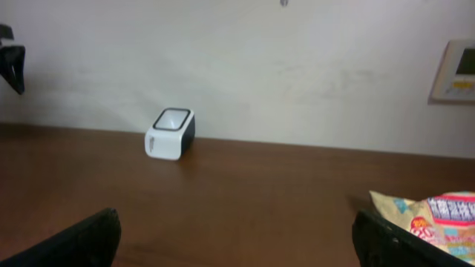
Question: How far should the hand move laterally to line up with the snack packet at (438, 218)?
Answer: right by 10.7 in

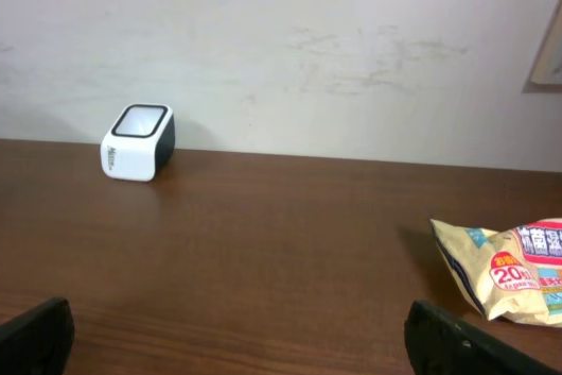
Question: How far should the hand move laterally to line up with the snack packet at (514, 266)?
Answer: right by 9.3 in

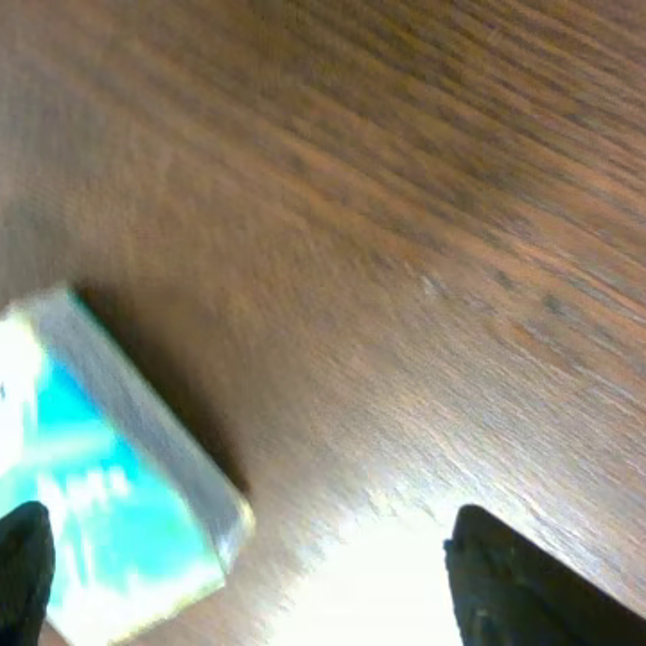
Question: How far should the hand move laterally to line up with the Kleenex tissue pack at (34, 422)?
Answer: left by 1.8 in

